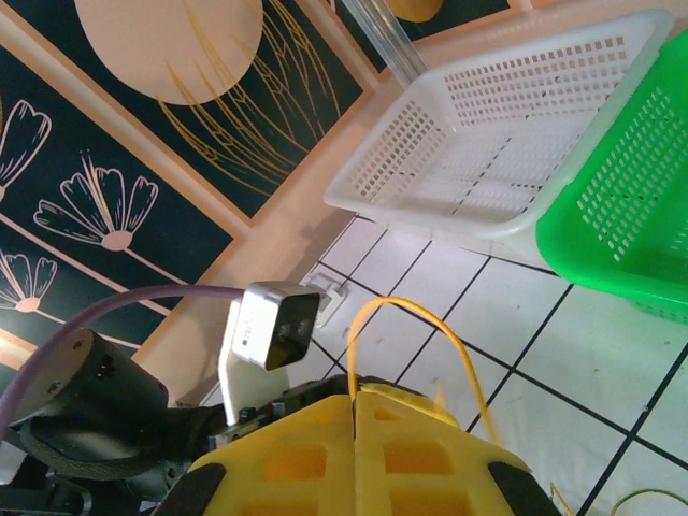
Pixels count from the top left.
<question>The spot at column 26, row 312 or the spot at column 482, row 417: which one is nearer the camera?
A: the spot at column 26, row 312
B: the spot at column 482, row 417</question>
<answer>B: the spot at column 482, row 417</answer>
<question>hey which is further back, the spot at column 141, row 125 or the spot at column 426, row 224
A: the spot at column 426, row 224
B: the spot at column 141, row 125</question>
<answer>B: the spot at column 141, row 125</answer>
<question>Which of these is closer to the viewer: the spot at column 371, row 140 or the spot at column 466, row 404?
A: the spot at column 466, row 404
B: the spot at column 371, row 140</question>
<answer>A: the spot at column 466, row 404</answer>
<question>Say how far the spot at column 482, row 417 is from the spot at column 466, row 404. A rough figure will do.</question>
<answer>20 mm</answer>
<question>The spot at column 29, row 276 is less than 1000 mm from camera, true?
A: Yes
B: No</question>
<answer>A: Yes</answer>
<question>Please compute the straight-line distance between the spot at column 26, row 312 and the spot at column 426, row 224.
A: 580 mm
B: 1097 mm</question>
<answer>A: 580 mm</answer>
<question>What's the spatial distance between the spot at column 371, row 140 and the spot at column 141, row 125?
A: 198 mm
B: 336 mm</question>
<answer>B: 336 mm</answer>
